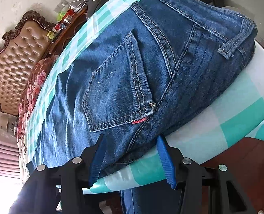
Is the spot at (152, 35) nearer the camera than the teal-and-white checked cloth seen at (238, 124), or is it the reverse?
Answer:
Checking the spot at (152, 35) against the teal-and-white checked cloth seen at (238, 124), the one with less depth is the teal-and-white checked cloth seen at (238, 124).
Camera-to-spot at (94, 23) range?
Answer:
The spot at (94, 23) is at a depth of 0.339 m.
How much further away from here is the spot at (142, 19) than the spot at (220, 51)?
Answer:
With the spot at (220, 51) set to zero depth, the spot at (142, 19) sits at 0.057 m.
